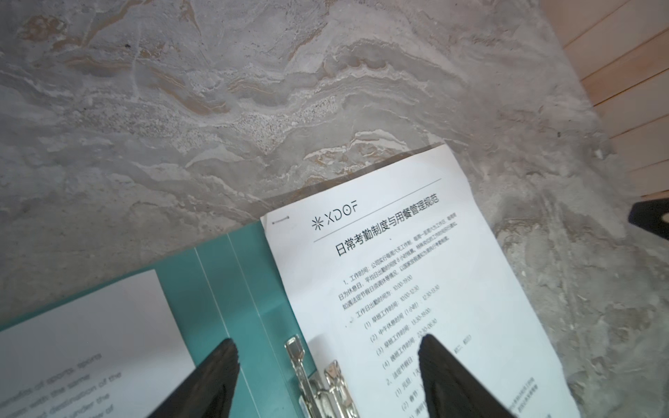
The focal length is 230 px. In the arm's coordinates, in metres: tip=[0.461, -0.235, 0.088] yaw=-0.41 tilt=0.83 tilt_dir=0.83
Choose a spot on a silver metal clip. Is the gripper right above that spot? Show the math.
Silver metal clip: pixel (326, 402)
Spot straight below the gripper: (290, 327)
Gap right in the picture ≈ 0.025 m
Gap up in the picture ≈ -0.043 m
Picture right, in the arm's axes = (cos(yaw), sin(yaw)) = (cos(-0.41), sin(-0.41)) = (0.917, -0.399)
Picture up, in the arm's axes = (-sin(yaw), cos(yaw)) = (0.399, 0.917)
Move = gap right * picture right + gap up * picture up = 0.025 * (0.917, -0.399) + (-0.043) * (0.399, 0.917) = (0.006, -0.049) m
Target = tip + move = (0.461, -0.235) + (0.006, -0.049) = (0.467, -0.284) m
Distance to move = sqrt(0.006^2 + (-0.049)^2) = 0.049 m
Lined up (within 0.02 m)? 0.049 >= 0.02, so no
